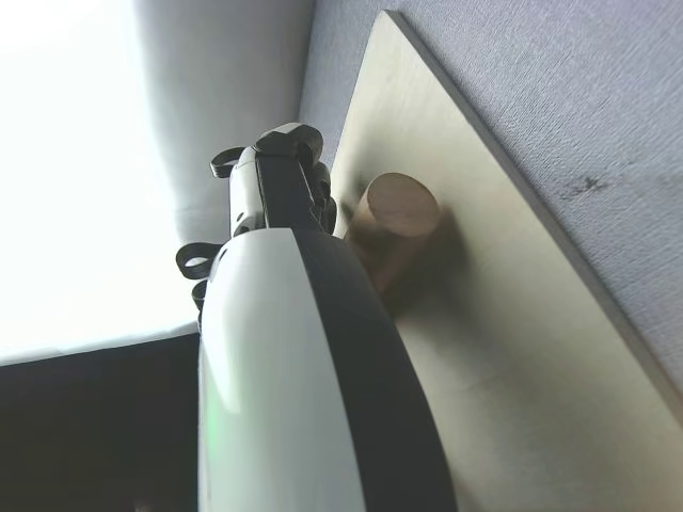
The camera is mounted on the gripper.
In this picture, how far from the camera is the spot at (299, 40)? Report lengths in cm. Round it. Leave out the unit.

22

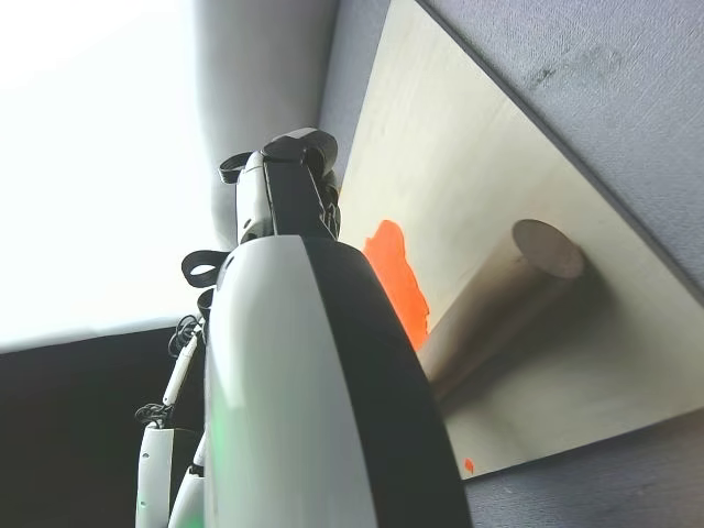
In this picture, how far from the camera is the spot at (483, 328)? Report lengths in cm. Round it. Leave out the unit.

12

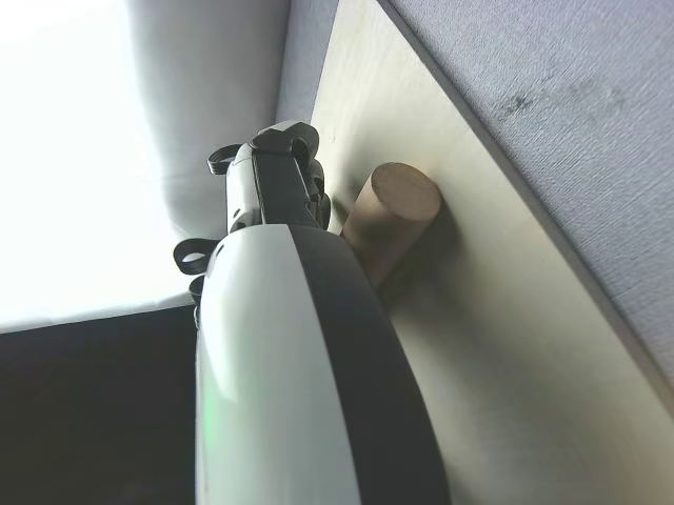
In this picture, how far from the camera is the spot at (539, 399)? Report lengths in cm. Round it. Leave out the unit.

10

